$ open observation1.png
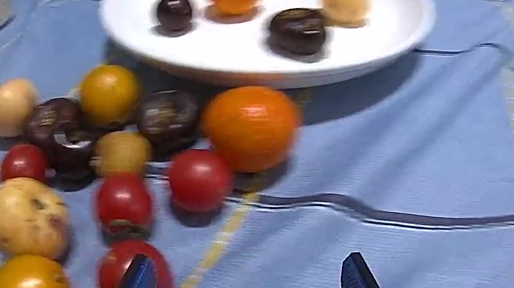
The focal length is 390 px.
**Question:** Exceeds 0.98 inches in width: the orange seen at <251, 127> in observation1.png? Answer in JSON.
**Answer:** {"estimate": true}

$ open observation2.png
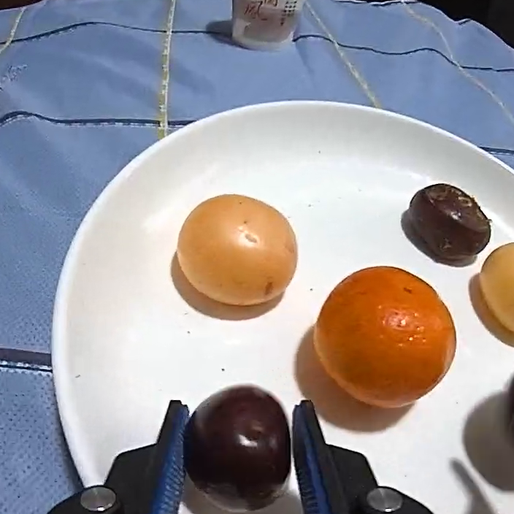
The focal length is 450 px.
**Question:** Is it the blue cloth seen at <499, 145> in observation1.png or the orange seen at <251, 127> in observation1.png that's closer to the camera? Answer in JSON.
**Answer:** {"estimate": "orange"}

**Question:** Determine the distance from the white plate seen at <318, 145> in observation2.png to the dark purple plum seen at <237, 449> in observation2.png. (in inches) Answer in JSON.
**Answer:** {"estimate_in": 6.6}

